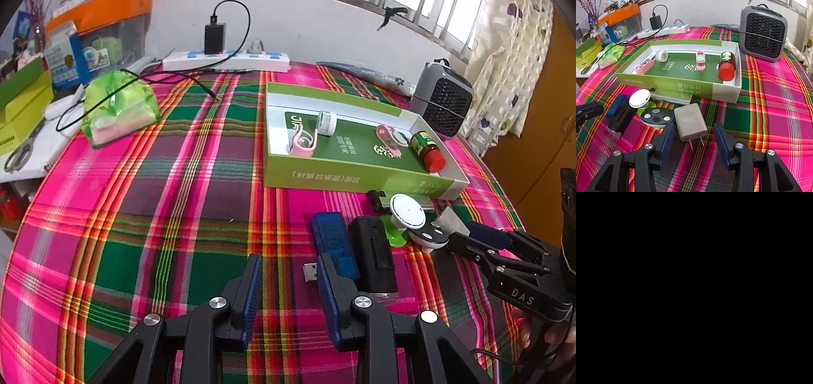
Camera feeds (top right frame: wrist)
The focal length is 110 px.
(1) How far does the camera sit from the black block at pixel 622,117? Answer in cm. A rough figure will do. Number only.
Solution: 14
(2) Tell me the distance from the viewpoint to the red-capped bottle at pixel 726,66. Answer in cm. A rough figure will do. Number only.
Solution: 17
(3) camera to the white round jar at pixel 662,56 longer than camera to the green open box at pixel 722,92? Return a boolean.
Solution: true
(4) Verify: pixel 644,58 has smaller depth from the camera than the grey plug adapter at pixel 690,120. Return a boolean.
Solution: false
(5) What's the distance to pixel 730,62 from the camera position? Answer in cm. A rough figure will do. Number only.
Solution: 17
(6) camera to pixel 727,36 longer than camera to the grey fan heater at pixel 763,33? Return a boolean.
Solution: true
